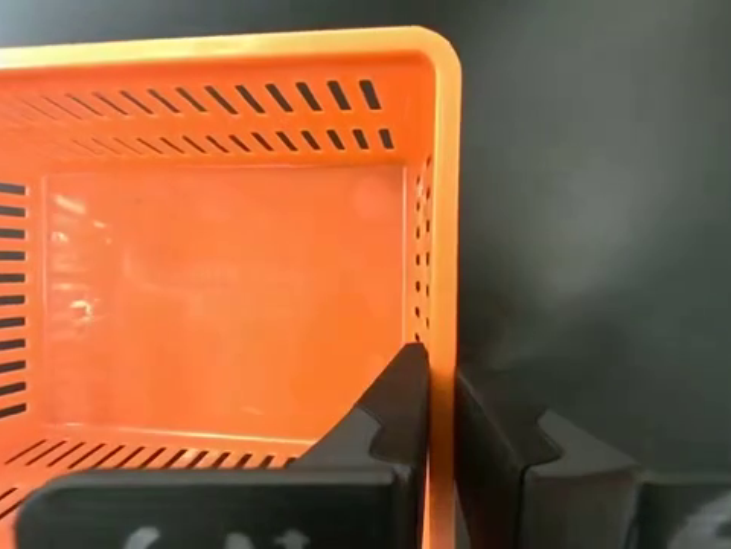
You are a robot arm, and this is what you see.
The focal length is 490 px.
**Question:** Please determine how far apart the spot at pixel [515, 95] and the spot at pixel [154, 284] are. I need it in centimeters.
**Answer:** 14 cm.

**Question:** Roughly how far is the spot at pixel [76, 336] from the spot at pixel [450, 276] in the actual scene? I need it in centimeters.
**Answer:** 15 cm.

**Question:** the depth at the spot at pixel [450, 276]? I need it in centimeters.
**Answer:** 9 cm.

